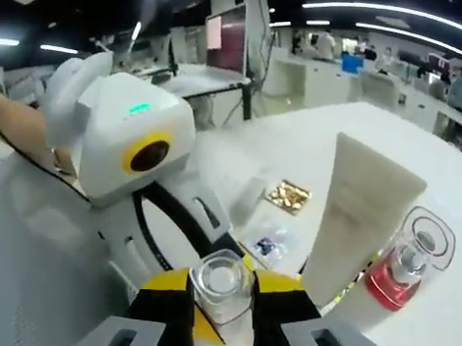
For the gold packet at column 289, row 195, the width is 6 centimeters.
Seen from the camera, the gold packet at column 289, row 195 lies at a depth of 35 centimeters.
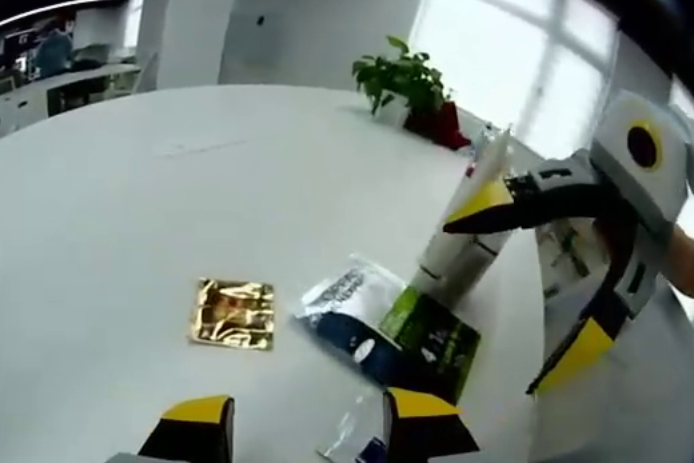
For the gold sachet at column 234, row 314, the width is 6 centimeters.
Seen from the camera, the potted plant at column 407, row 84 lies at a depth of 79 centimeters.
